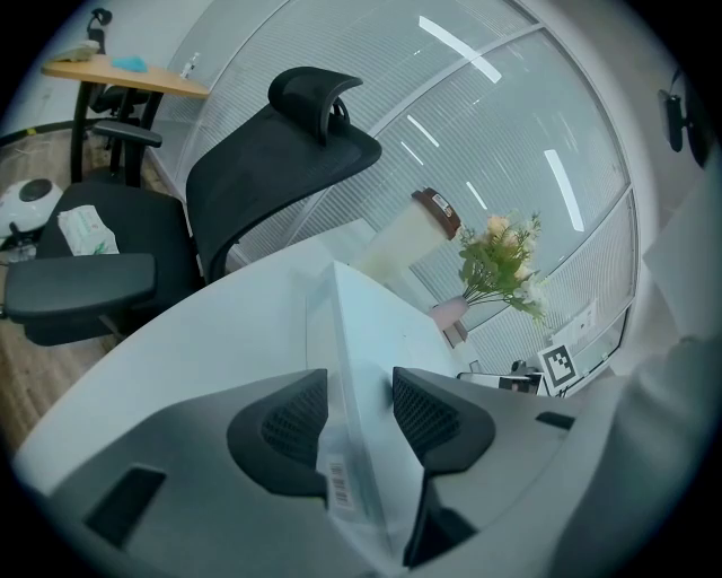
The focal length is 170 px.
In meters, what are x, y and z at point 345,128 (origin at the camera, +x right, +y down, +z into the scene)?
(-0.037, -0.398, 0.338)

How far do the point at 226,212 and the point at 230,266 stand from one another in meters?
0.803

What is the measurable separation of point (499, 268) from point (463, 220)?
509mm

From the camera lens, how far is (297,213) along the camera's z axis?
766 mm

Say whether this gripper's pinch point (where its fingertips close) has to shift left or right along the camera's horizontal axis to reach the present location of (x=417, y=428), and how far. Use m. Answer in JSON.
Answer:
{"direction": "right", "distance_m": 0.021}

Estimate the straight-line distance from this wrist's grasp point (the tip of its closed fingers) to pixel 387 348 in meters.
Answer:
0.021

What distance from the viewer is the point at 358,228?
0.556 m

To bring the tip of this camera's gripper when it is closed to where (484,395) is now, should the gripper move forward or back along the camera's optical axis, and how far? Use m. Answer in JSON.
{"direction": "back", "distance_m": 0.055}

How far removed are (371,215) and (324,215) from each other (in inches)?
8.89

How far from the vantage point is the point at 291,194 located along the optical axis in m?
0.305

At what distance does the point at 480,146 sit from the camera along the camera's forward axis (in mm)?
509

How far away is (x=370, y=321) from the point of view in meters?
0.129

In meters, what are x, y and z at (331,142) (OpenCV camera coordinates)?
(-0.068, -0.329, 0.322)

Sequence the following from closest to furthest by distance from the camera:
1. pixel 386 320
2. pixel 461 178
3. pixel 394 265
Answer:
pixel 386 320 < pixel 394 265 < pixel 461 178

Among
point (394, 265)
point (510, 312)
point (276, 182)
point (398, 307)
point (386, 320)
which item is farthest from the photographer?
point (510, 312)

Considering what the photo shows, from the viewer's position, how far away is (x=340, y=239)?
37.9 centimetres

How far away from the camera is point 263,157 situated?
0.332 meters

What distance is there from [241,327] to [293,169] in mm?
347

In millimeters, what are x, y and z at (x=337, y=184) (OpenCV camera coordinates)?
(-102, -457, 699)

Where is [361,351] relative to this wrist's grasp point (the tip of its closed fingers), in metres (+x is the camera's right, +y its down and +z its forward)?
(-0.007, -0.009, 0.000)

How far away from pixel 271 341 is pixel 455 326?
1.927 feet

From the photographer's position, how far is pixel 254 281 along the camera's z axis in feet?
0.520

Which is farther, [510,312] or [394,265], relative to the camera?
[510,312]

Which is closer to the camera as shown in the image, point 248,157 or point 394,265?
point 394,265

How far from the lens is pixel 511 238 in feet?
0.779

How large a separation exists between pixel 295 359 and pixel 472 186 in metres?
0.860
